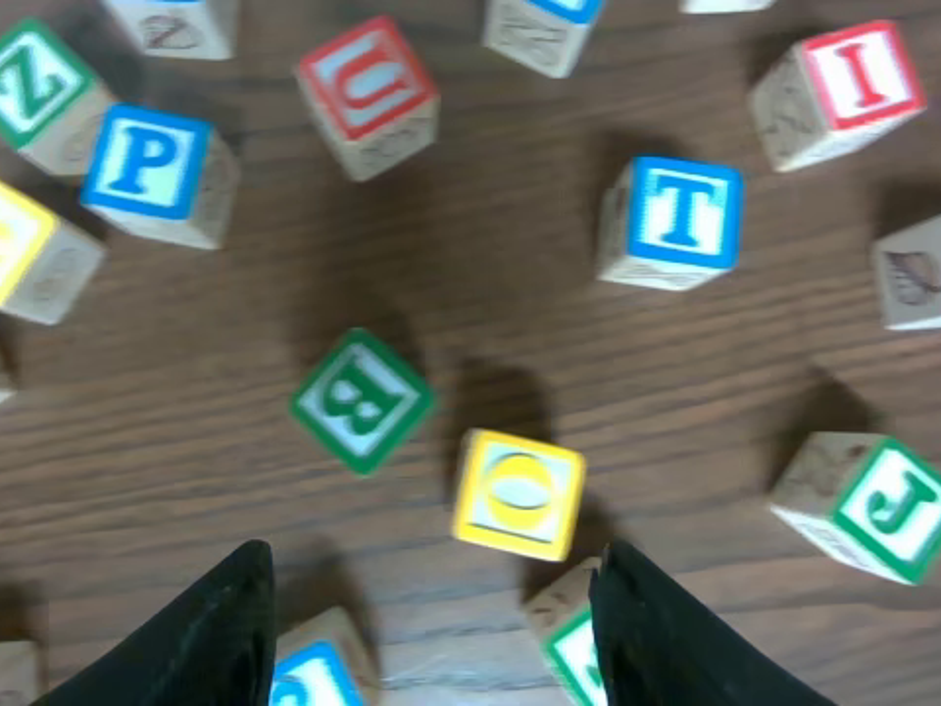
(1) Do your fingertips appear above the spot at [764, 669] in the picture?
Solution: yes
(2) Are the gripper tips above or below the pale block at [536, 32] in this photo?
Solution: below
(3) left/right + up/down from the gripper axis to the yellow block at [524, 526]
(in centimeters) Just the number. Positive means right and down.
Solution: +2.6, +4.2
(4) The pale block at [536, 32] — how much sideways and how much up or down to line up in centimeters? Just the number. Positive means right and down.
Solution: +3.3, -7.5
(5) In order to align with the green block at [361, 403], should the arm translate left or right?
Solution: left
